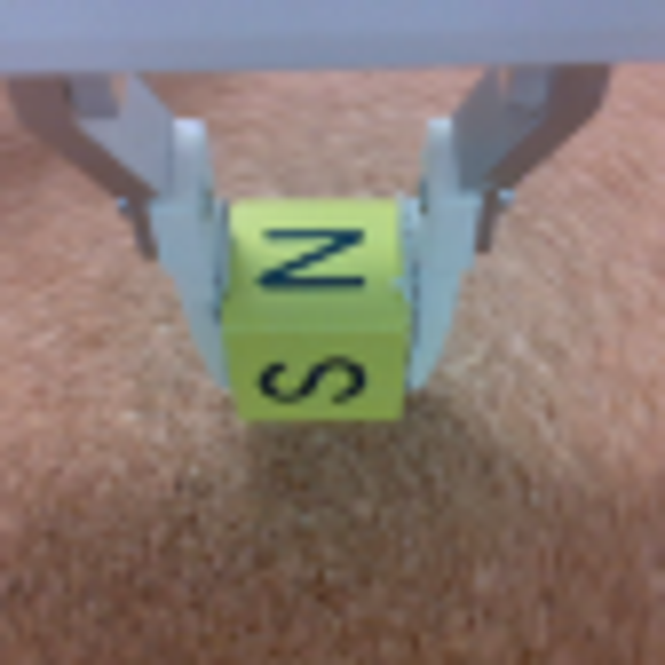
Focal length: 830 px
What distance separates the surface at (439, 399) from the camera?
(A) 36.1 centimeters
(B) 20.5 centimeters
(B) 20.5 centimeters
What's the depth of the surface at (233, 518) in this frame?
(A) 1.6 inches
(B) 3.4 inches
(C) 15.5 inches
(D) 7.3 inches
(D) 7.3 inches
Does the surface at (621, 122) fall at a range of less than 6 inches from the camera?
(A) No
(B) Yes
(A) No
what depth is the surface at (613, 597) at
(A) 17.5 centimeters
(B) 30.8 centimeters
(A) 17.5 centimeters
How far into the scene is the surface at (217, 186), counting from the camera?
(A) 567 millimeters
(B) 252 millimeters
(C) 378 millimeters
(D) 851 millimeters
(B) 252 millimeters
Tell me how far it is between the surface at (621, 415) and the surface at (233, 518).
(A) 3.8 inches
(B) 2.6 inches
(A) 3.8 inches
